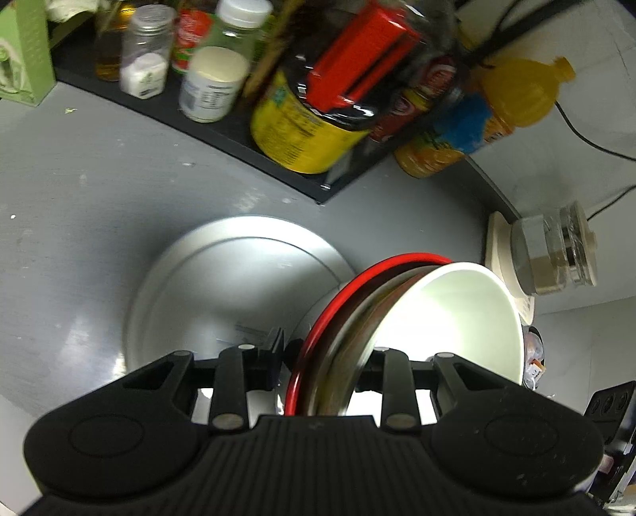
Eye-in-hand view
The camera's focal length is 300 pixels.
The camera is separated from the orange juice bottle at column 489, row 119 by 26 centimetres.
The camera is separated from the big white plate at column 223, row 294 by 22 centimetres.
The camera is separated from the spot at pixel column 522, row 255 by 40 centimetres.
The camera is separated from the spot at pixel column 263, row 58 by 21 centimetres.
The camera is separated from the spot at pixel column 305, row 160 by 25 centimetres.
